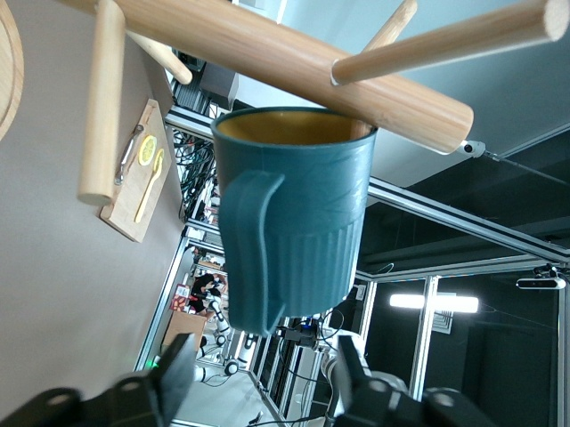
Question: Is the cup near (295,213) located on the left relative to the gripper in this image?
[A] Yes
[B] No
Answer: B

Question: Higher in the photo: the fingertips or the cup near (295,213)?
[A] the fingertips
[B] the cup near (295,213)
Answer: B

